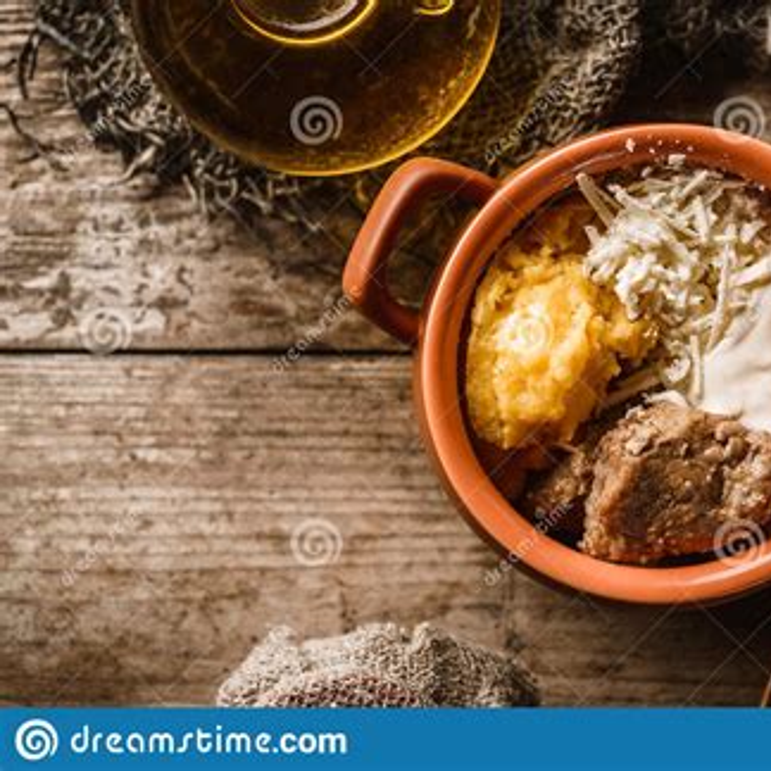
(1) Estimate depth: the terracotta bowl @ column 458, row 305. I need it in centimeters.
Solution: Approximately 68.4 centimeters
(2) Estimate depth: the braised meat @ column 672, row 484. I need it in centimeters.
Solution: Approximately 67.7 centimeters
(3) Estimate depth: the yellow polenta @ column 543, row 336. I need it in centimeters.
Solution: Approximately 67.5 centimeters
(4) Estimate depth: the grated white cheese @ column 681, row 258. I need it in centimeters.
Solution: Approximately 68.8 centimeters
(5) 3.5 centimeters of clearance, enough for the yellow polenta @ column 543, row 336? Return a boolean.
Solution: False
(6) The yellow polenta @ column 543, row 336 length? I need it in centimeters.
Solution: Approximately 6.8 centimeters
